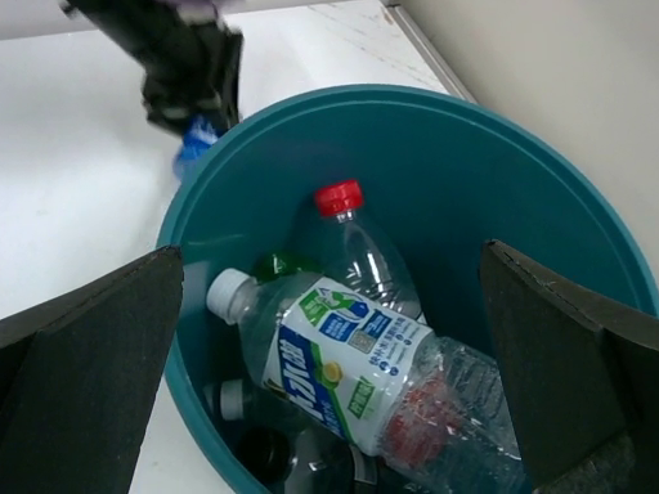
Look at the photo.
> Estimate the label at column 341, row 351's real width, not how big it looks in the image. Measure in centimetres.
I'd put it at 7.2 centimetres.
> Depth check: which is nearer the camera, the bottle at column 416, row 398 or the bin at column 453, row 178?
Pretty sure it's the bottle.
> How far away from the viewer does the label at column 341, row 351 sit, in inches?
The label at column 341, row 351 sits about 10.3 inches away.
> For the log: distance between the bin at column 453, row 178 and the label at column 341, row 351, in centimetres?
About 14.5 centimetres, straight-line.
